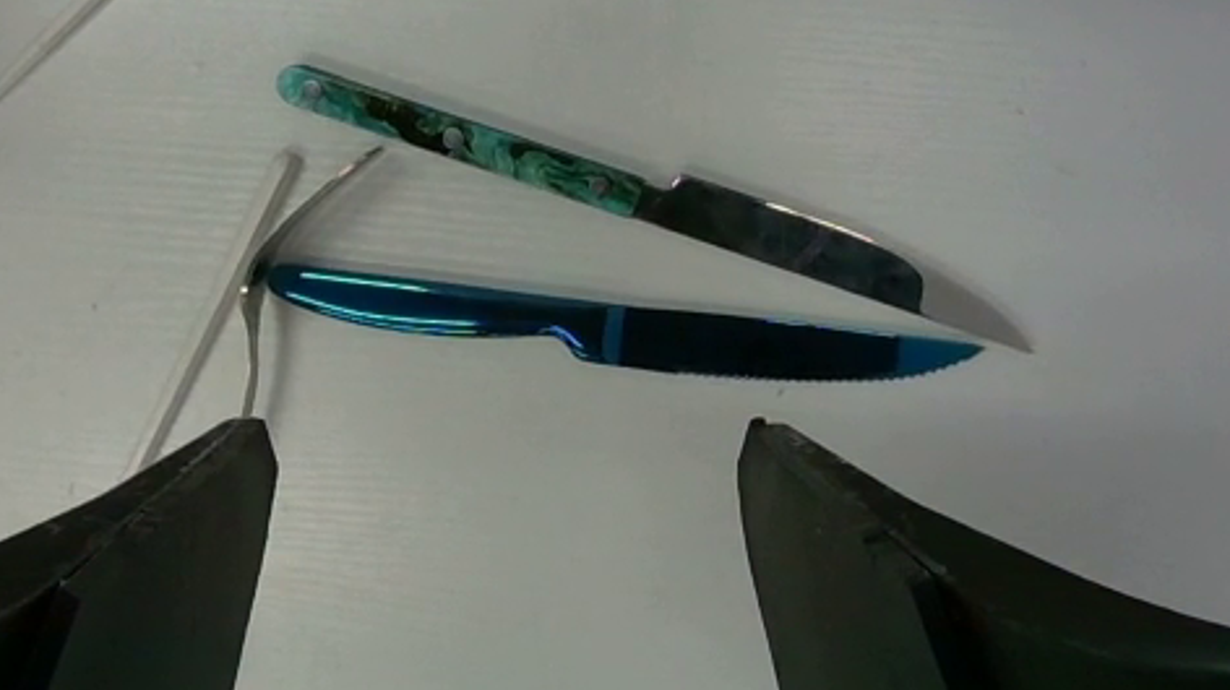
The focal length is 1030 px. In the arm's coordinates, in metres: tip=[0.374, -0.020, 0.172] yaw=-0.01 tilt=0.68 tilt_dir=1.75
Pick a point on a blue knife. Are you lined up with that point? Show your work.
Blue knife: at (590, 331)
Going straight down, the gripper lands at: (593, 266)
Gap right in the image ≈ -0.001 m
Gap up in the image ≈ -0.020 m
Image right, in the arm's axes = (cos(yaw), sin(yaw)) = (cos(-0.01), sin(-0.01)) = (1.000, -0.010)
Image up, in the arm's axes = (-sin(yaw), cos(yaw)) = (0.010, 1.000)
Move = gap right · image right + gap up · image up = -0.001 · (1.000, -0.010) + (-0.020) · (0.010, 1.000) = (-0.001, -0.020) m
Goal = tip + move = (0.374, -0.020) + (-0.001, -0.020) = (0.373, -0.040) m
Length of the move = √((-0.001)² + (-0.020)²) = 0.02002 m
Lined up (within 0.02 m)? 0.02002 ≥ 0.02, so no
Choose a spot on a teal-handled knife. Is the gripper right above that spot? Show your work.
Teal-handled knife: at (574, 167)
Going straight down, the gripper lands at: (593, 266)
Gap right in the image ≈ -0.005 m
Gap up in the image ≈ 0.030 m
Image right, in the arm's axes = (cos(yaw), sin(yaw)) = (cos(-0.01), sin(-0.01)) = (1.000, -0.010)
Image up, in the arm's axes = (-sin(yaw), cos(yaw)) = (0.010, 1.000)
Move = gap right · image right + gap up · image up = -0.005 · (1.000, -0.010) + 0.030 · (0.010, 1.000) = (-0.005, 0.030) m
Goal = tip + move = (0.374, -0.020) + (-0.005, 0.030) = (0.369, 0.010) m
Length of the move = √((-0.005)² + 0.030²) = 0.030 m
Lined up (within 0.02 m)? 0.030 ≥ 0.02, so no
